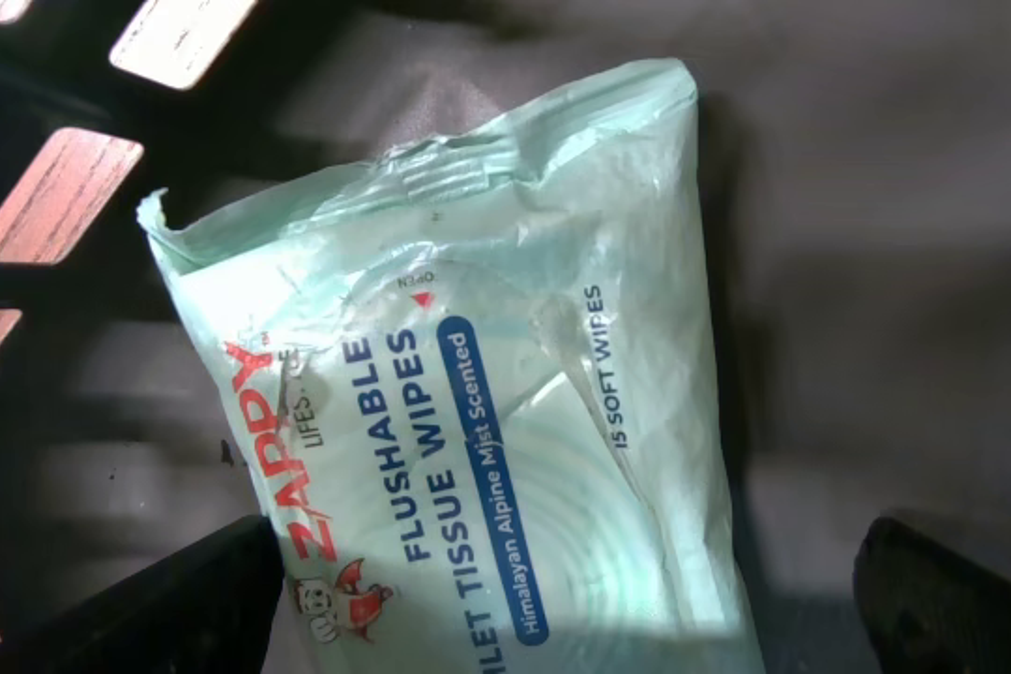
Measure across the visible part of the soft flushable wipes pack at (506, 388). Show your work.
True size ≈ 6.7 cm
Opposite edges: (228, 420), (714, 365)
Apparent size = √((714 - 228)² + (420 - 365)²) = 489 px
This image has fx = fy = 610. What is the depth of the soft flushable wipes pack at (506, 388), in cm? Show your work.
Distance from the camera = focal length × true size / apparent size = 610 × 6.7 / 489 = 8.4 cm
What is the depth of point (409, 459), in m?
0.083
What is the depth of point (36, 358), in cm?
10.6
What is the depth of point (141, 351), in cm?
11.1
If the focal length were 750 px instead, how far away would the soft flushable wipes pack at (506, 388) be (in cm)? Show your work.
Distance from the camera = focal length × true size / apparent size = 750 × 6.7 / 489 = 10.3 cm
